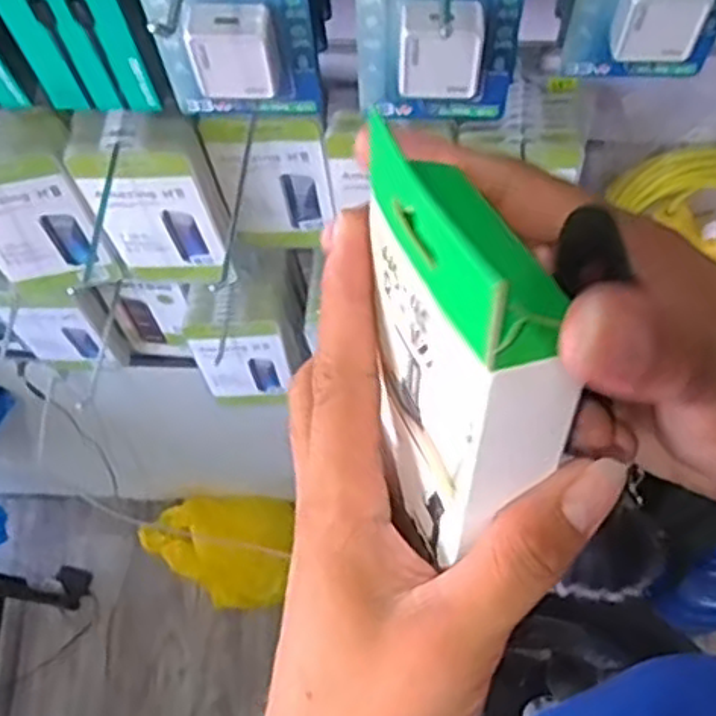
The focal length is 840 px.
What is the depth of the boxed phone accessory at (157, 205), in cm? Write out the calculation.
Edge pixels: (149, 114), (149, 276)
Real size ≈ 12.7 cm
Apparent size = 276 - 114 = 162 px
Depth = focal length × real size / apparent size = 840 × 12.7 / 162 = 65.9 cm
